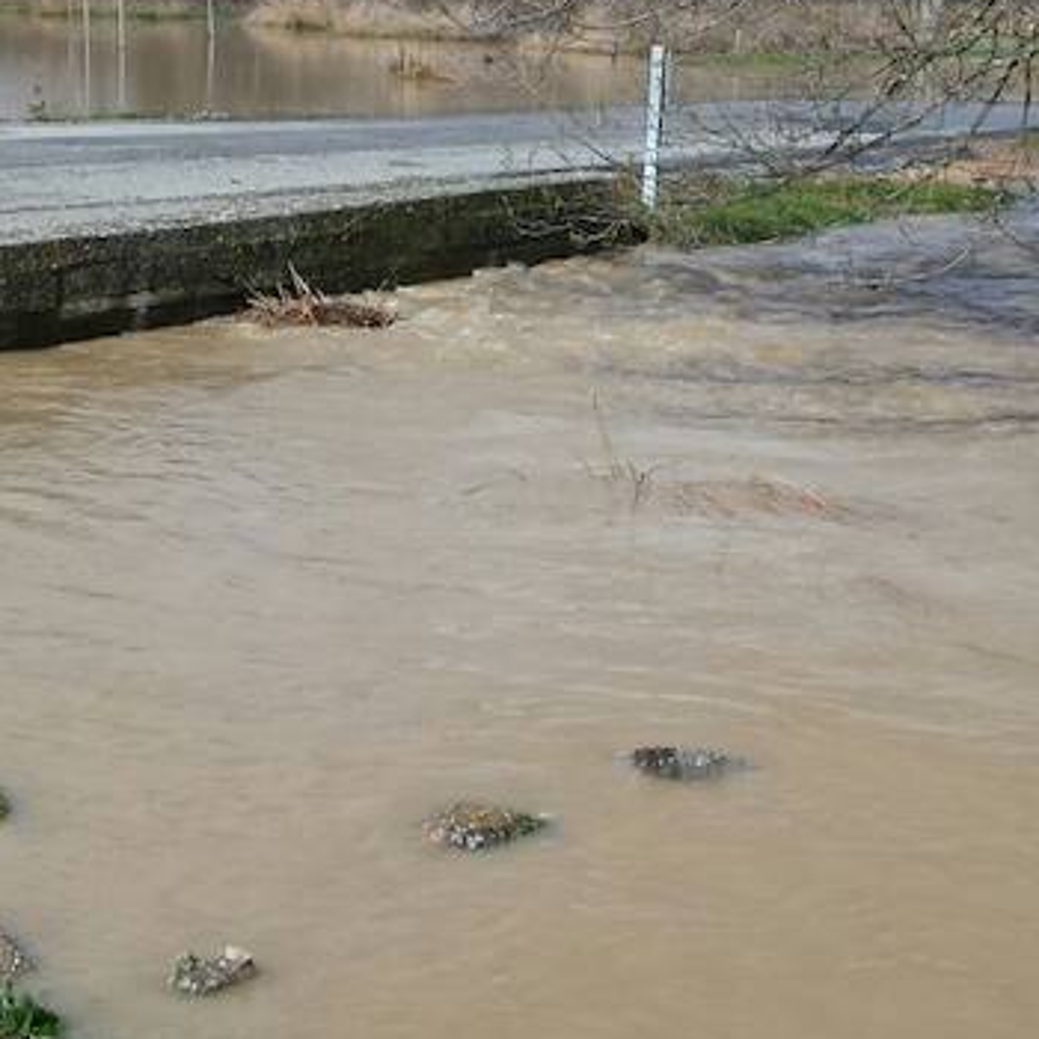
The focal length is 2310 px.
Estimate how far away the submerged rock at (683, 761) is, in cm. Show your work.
Edge pixels: (628, 763), (741, 763)
Real size ≈ 32.7 cm
Apparent size = 741 − 628 = 113 px
Distance from the camera = focal length × real size / apparent size = 2310 × 32.7 / 113 = 668.5 cm
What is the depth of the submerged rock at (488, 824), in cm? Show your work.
Edge pixels: (425, 827), (548, 827)
Real size ≈ 32.7 cm
Apparent size = 548 − 425 = 123 px
Distance from the camera = focal length × real size / apparent size = 2310 × 32.7 / 123 = 614.1 cm
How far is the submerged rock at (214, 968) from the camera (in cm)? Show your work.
Edge pixels: (170, 982), (258, 963)
Real size ≈ 20.4 cm
Apparent size = √((258 − 170)² + (982 − 963)²) = 90 px
Distance from the camera = focal length × real size / apparent size = 2310 × 20.4 / 90 = 523.6 cm
